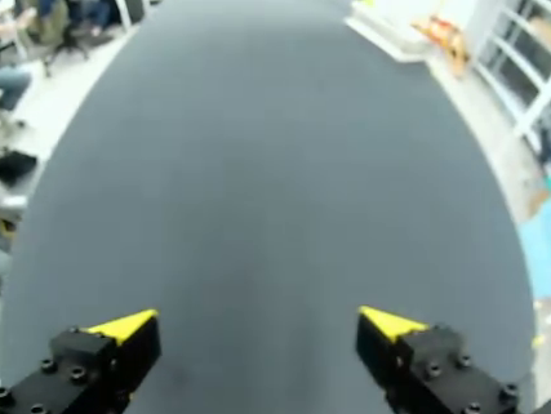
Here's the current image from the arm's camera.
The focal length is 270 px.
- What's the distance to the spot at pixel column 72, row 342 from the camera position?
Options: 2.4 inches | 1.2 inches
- 2.4 inches
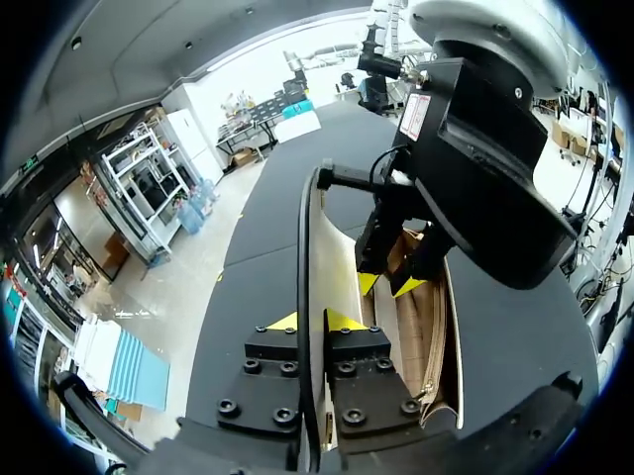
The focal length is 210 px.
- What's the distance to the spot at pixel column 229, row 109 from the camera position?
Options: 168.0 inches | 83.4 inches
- 168.0 inches
